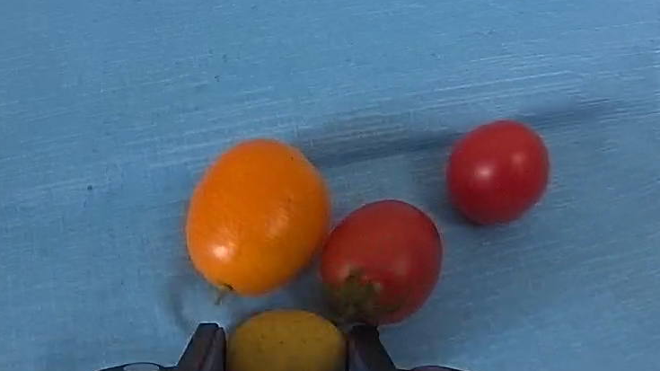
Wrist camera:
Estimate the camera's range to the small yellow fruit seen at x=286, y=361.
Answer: 13.5cm
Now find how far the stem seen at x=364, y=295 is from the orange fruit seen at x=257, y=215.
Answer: 3.2cm
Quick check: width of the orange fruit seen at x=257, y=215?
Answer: 3.5cm
